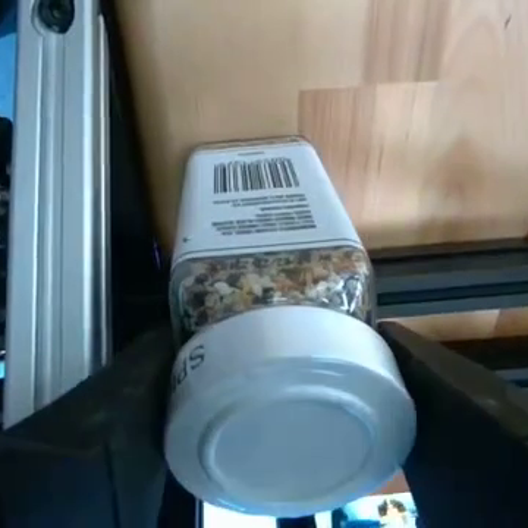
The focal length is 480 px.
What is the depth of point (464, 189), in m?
0.18
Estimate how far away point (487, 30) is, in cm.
14.8
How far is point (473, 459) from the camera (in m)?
0.07
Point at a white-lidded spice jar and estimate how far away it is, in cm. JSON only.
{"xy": [291, 427], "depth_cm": 7.9}
